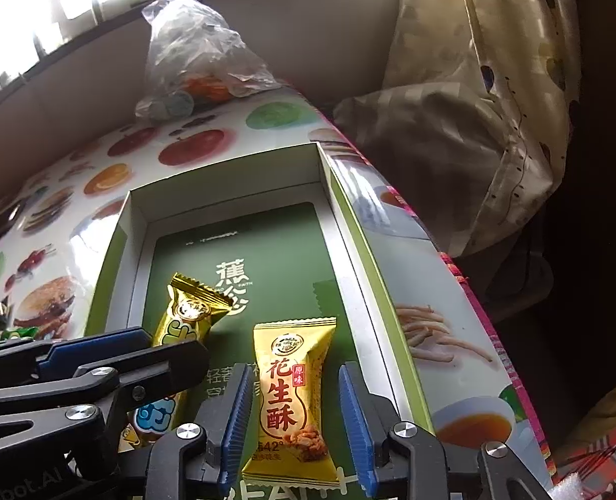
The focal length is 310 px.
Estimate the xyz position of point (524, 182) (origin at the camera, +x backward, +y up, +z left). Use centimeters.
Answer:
(-38.7, 11.6, -33.6)

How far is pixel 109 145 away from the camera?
1.353 ft

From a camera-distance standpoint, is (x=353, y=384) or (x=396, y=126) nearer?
(x=353, y=384)

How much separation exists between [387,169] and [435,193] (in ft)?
0.307

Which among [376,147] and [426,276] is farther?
[376,147]

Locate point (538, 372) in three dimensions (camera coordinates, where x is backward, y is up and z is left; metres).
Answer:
(-0.535, -0.262, -0.551)

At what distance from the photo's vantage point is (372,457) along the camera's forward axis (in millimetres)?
64

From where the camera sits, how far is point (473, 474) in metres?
0.054

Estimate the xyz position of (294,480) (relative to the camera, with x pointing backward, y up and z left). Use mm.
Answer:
(-92, -85, 4)

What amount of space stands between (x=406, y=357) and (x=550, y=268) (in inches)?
25.79

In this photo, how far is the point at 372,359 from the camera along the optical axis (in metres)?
0.136

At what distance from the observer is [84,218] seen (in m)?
0.264

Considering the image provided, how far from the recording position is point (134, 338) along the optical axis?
12.3 cm

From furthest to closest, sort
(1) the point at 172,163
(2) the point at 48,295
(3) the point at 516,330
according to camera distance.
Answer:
(3) the point at 516,330
(1) the point at 172,163
(2) the point at 48,295

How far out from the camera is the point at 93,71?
40.3 cm

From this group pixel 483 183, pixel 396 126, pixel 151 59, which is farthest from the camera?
pixel 396 126

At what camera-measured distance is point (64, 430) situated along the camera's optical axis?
3.7 cm

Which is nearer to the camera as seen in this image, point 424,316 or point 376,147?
point 424,316

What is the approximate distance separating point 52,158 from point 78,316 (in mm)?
524

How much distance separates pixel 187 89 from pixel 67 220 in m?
0.255

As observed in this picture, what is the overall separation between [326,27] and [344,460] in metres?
0.647

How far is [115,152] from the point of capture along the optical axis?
0.377m

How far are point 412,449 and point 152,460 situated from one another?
0.214ft
